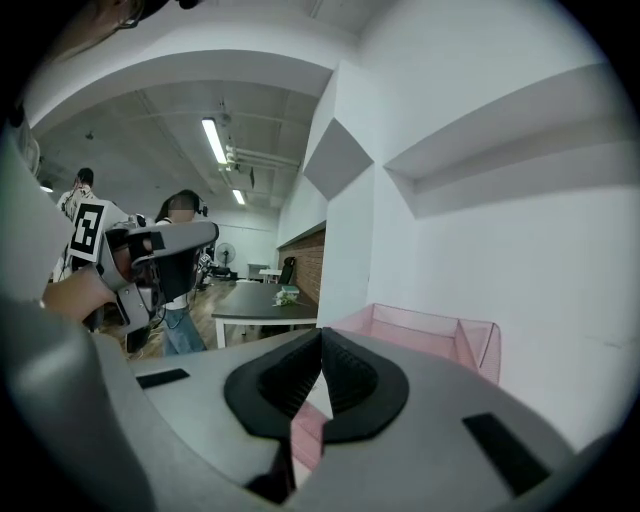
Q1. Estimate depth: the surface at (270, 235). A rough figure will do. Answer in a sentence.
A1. The surface at (270, 235) has a depth from the camera of 204 inches.

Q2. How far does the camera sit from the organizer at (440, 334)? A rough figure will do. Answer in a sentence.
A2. The distance from the camera to the organizer at (440, 334) is 11 inches.

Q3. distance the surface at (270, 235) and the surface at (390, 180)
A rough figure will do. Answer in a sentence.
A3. A straight line from the surface at (270, 235) to the surface at (390, 180) would be 204 inches long.

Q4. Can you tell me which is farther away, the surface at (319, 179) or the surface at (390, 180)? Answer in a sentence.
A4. Of the surface at (319, 179) and the surface at (390, 180), the more distant from the viewpoint is the surface at (319, 179).

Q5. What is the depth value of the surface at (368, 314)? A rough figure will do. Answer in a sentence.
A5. The camera sees the surface at (368, 314) at a depth of 15 inches.

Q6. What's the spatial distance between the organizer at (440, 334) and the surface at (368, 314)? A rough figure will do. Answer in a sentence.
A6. Taking depth into account, the organizer at (440, 334) and the surface at (368, 314) are 7 inches apart.

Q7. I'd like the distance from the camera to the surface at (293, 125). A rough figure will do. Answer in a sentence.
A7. The image puts the surface at (293, 125) at a depth of 74 inches.

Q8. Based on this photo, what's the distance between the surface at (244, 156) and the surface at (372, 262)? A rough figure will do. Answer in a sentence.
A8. The straight-line distance between the surface at (244, 156) and the surface at (372, 262) is 118 inches.

